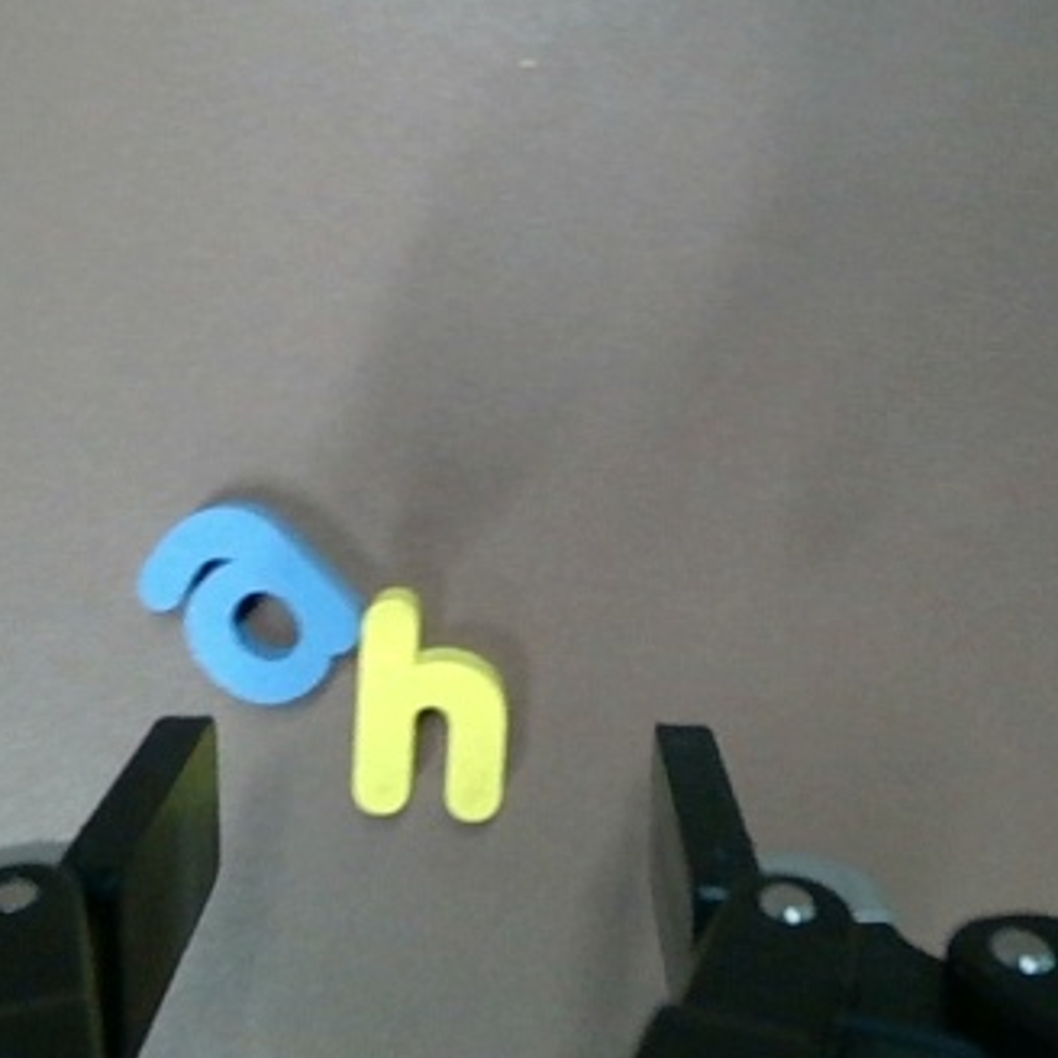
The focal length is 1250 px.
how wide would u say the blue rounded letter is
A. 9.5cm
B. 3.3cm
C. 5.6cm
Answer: B.
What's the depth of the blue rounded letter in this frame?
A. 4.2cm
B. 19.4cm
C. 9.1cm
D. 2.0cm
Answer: B.
